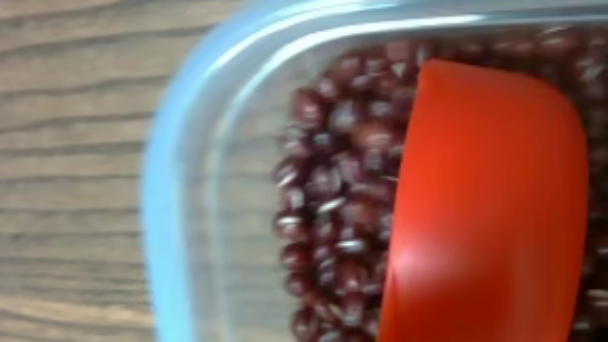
**Depth reading at point [235, 340]? (in cm) Tell me briefly.**
Close to 20.1 cm.

**Depth estimate for point [15, 236], please. (in cm) Tell me briefly.**
It's roughly 22.4 cm from the lens.

**Need depth of point [63, 322] from the camera. (in cm) Tell me briefly.**
Around 22.6 cm.

**What's the distance from my viewpoint to point [68, 84]? (in cm) Tell me briefly.**
The depth is 20.3 cm.

**camera to point [28, 168] distance pls
(in cm) Tell me briefly.**
It's about 21.6 cm away.

